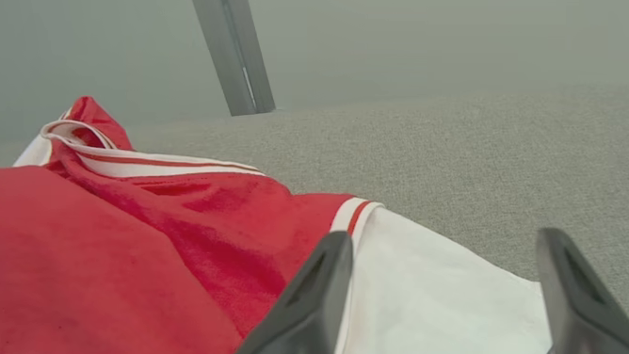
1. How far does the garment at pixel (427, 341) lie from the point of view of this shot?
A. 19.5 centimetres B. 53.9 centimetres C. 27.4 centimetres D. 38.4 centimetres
A
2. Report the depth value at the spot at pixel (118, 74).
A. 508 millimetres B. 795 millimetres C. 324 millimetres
B
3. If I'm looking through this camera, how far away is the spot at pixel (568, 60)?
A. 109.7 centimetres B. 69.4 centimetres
B
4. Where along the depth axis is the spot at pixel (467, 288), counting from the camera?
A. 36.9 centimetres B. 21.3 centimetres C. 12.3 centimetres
B
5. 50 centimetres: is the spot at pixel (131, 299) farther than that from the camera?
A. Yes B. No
B
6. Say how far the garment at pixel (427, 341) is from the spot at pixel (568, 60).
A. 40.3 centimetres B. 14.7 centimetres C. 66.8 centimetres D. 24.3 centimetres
C
